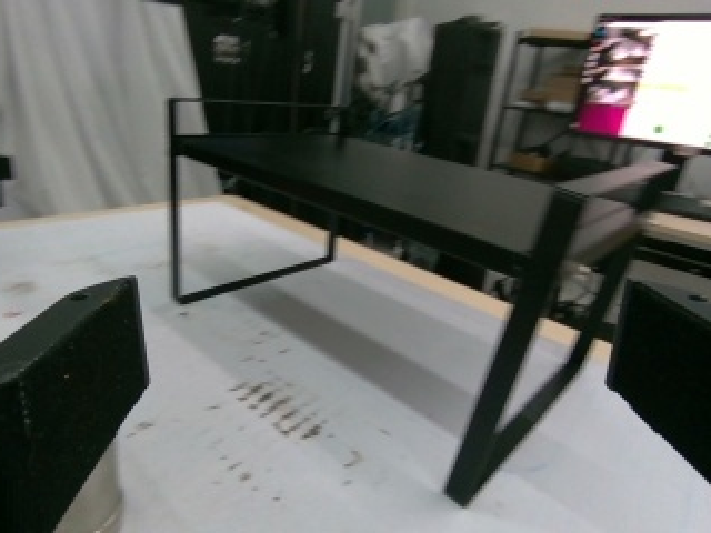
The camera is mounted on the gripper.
depth of point [403, 141]
(in meters) Round it. 2.41
How far is the metal cylinder at [96, 505] from point [385, 312], in meters? Round it. 0.32
Which of the metal cylinder at [96, 505] and point [452, 152] is at the greater distance from the camera? point [452, 152]
depth of the lit screen at [705, 85]
(in meters) Round it. 1.36
For my depth test, please say which of point [56, 280] and the black metal stand at [416, 205] is the farther object. point [56, 280]
Please tell me whether the white worktop at [238, 334] or point [265, 254] is farther from the camera. point [265, 254]
